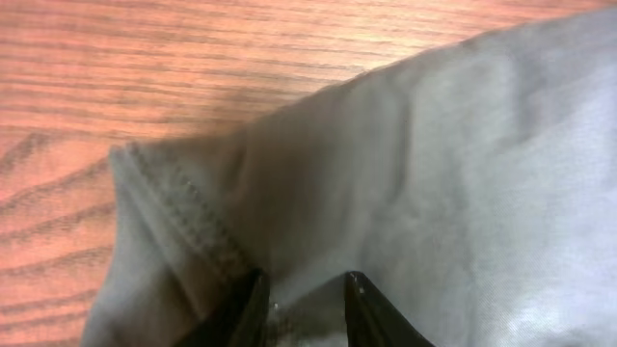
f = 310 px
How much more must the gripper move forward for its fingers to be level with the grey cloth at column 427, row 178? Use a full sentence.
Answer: In the pointing direction, the distance still to close between the jaws and the grey cloth at column 427, row 178 is 2.7 cm.
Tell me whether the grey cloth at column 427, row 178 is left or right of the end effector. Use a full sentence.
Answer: In the photo, the grey cloth at column 427, row 178 is found to the right of the gripper.
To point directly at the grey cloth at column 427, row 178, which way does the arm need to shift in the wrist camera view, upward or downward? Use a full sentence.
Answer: For the fingers to point right at the grey cloth at column 427, row 178, the wrist-cam view says move up.
